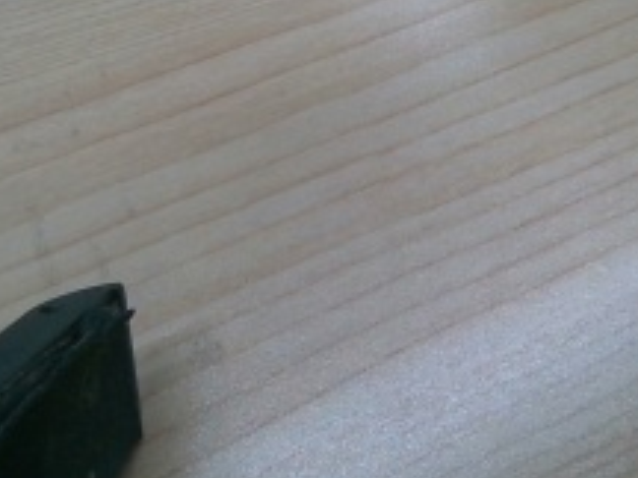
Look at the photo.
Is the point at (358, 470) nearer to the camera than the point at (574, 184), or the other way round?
the point at (358, 470)
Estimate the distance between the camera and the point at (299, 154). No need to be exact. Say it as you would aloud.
twelve centimetres
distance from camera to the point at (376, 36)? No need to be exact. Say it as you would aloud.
fourteen centimetres
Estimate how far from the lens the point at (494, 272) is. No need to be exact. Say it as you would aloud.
eleven centimetres
